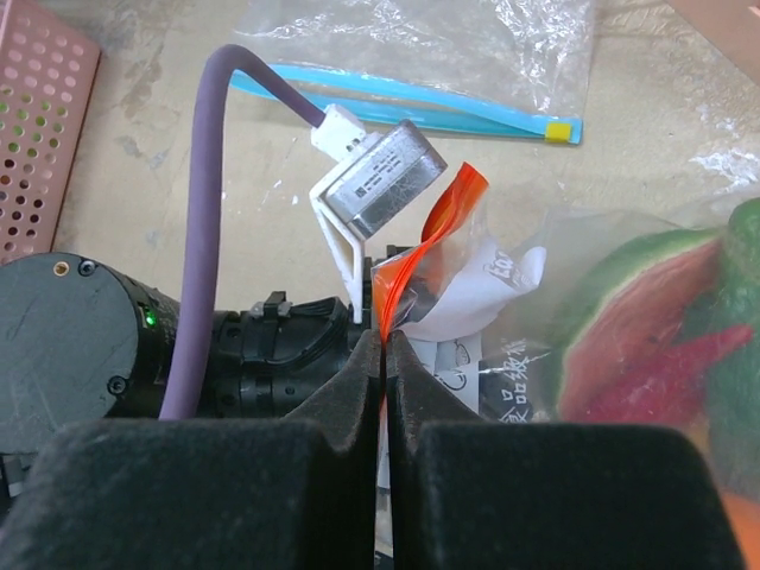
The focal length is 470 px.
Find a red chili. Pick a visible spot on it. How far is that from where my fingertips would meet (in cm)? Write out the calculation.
Where the fingertips would meet: at (384, 341), depth ≈ 15.0 cm
Red chili: at (663, 391), depth ≈ 24.1 cm
Forward = object depth - fingertip depth = 24.1 - 15.0 = 9.1 cm
Right of the fingertips ≈ 14.5 cm
Down from the fingertips ≈ 3.6 cm
Total distance = √(forward² + right² + down²) = √(9.1² + 14.5² + 3.6²) = 17.5 cm
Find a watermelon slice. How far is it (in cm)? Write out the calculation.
Pixel: (621, 315)
Edge pixels: (552, 365), (719, 238)
Span in pixels = √((719 - 552)² + (365 - 238)²) = 210 px
True span ≈ 10.7 cm
Distance from the camera = focal length · true span / span in pixels = 470 · 10.7 / 210 = 23.9 cm
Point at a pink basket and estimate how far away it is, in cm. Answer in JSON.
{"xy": [49, 59], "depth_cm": 40.7}
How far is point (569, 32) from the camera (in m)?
0.287
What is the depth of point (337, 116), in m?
0.181
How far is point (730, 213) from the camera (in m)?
0.252
